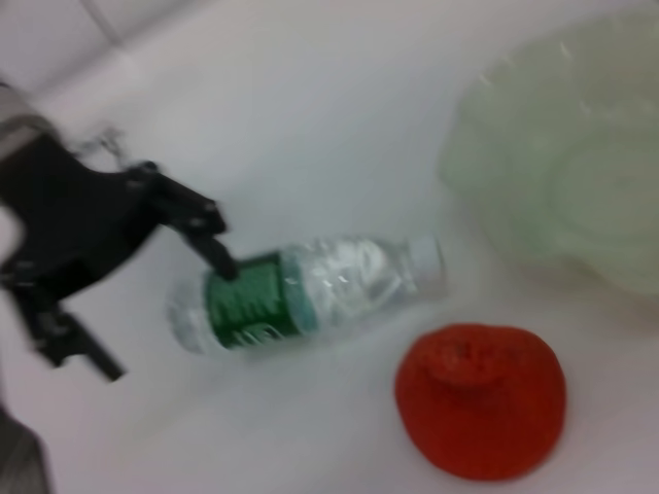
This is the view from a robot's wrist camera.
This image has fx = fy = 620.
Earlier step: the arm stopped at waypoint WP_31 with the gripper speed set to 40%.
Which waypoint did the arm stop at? WP_31
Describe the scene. A black robot gripper reaches in from the left over a white surface. A clear bottle with a green label lies on its side there, next to a rounded red object. A pale green, translucent bowl sits at the upper right.
is the spot at (332, 426) nearer to camera compared to the spot at (628, 467)
(Y/N) N
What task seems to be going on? The gripper seems to be moving in to pick up the bottle.
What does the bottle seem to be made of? It seems to be made of clear plastic.
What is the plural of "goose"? Geese
Tell me which of the spot at (327, 341) and the spot at (212, 96) is more distant from the lens. spot at (212, 96)
